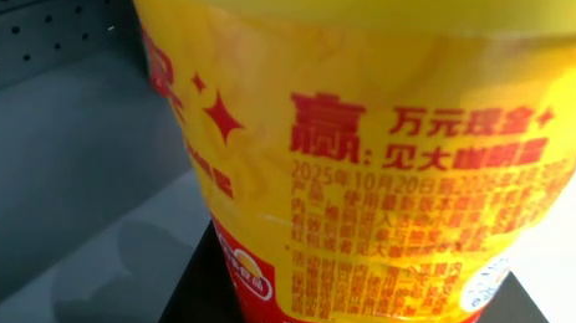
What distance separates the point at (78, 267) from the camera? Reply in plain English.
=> Around 23 cm.
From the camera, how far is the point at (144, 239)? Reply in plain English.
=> Depth: 25 cm.
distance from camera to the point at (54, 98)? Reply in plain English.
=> It's roughly 31 cm from the lens.
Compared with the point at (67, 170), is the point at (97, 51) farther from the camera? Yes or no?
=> yes
